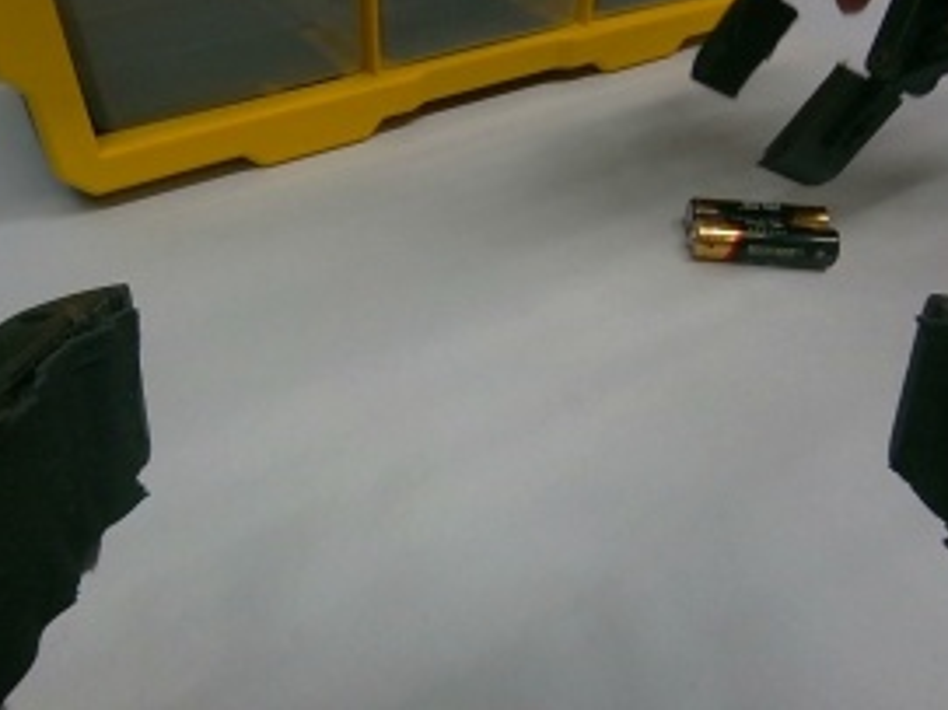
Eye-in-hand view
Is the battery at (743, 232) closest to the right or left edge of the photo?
right
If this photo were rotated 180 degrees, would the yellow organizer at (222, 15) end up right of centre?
yes
